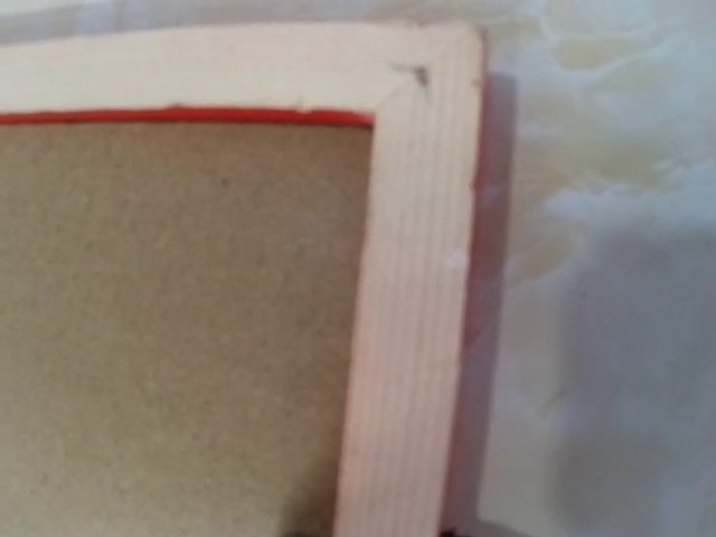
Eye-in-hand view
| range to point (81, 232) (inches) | 4 |
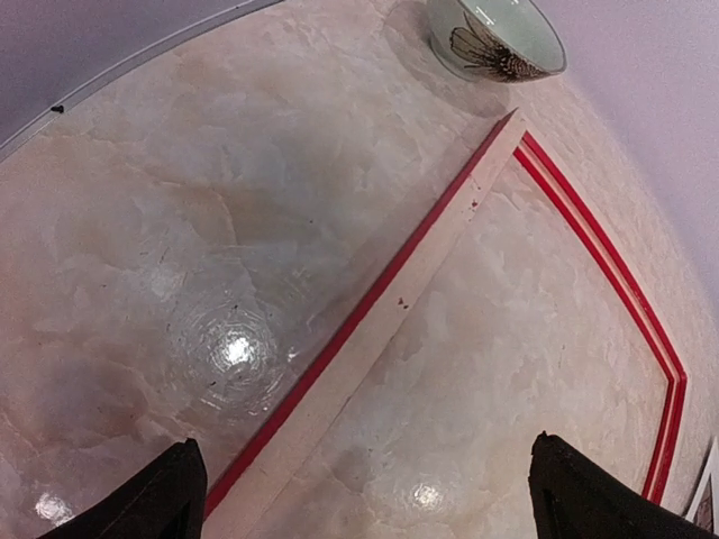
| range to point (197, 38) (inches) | 7 |
